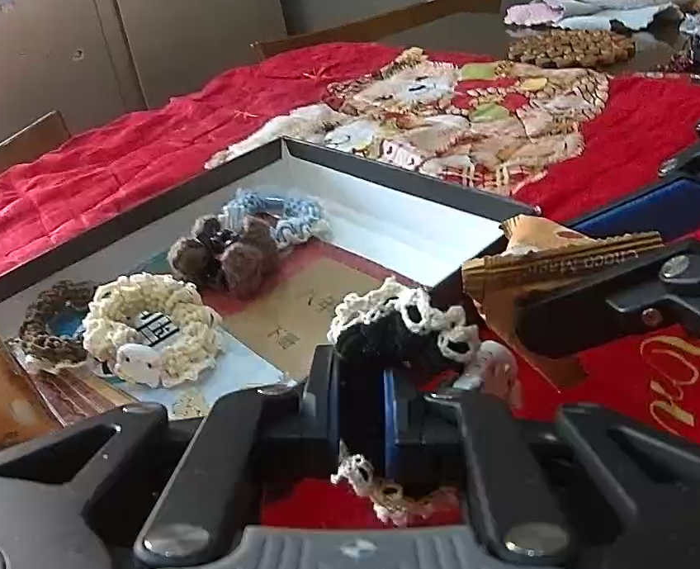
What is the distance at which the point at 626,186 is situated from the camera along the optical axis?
0.353m

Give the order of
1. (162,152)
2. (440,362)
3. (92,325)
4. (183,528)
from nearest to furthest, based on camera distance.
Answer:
(183,528) < (440,362) < (92,325) < (162,152)

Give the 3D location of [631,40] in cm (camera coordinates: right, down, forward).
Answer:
(33.6, -28.2, 63.2)

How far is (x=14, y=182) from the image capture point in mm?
579

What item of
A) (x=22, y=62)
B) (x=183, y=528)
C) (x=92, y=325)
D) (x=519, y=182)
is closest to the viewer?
(x=183, y=528)

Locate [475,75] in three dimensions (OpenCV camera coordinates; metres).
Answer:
(0.124, -0.203, 0.570)

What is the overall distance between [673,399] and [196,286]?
0.809 feet

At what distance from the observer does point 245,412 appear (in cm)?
10.4

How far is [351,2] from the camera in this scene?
1465 millimetres

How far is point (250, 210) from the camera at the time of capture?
37.9 centimetres

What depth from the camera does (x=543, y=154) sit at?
1.352 ft

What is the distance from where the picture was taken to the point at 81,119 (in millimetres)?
1379

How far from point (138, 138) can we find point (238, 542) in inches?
24.48

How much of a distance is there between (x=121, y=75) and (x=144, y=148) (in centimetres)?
96.2

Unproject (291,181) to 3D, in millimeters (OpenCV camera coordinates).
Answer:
(-40, -70, 413)

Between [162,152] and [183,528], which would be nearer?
[183,528]

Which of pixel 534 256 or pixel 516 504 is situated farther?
pixel 534 256

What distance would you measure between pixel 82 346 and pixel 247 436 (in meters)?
0.225

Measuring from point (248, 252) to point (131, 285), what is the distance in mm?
63

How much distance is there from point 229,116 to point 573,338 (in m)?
0.514

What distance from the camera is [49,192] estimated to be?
52.2 cm

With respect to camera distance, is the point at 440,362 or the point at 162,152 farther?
the point at 162,152

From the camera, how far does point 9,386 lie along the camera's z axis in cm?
23.9
